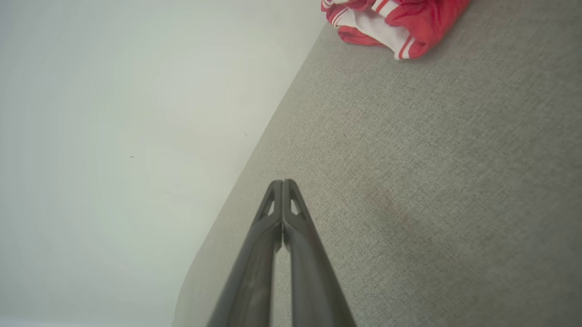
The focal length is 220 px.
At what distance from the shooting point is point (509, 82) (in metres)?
0.126

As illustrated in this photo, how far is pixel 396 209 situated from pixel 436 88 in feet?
0.312

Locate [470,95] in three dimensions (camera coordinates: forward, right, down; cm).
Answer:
(14.2, 11.8, -5.6)

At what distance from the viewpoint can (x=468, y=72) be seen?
148 millimetres

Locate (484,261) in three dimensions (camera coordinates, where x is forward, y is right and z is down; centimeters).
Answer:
(10.9, 9.7, 4.1)

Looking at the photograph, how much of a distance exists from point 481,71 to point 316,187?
16.4cm

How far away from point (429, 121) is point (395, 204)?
0.066 metres

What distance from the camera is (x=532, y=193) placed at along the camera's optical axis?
4.06 inches

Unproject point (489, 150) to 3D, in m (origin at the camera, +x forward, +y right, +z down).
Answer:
(0.124, 0.113, -0.018)

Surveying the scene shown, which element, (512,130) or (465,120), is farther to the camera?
(465,120)

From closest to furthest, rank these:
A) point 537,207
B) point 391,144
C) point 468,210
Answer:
point 537,207 < point 468,210 < point 391,144

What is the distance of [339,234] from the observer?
19.4cm

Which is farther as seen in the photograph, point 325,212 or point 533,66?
point 325,212

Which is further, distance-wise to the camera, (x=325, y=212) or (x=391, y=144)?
(x=325, y=212)

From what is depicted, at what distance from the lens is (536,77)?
0.376 feet

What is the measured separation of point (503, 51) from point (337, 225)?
6.60 inches

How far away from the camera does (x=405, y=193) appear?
0.158m

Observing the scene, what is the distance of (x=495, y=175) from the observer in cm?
11.8

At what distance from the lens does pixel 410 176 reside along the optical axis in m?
0.159

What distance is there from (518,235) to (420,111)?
0.104 m

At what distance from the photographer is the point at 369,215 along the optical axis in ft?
0.574

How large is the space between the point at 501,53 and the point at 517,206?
10.0cm

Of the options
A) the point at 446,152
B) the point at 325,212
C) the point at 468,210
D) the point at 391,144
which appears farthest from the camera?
the point at 325,212
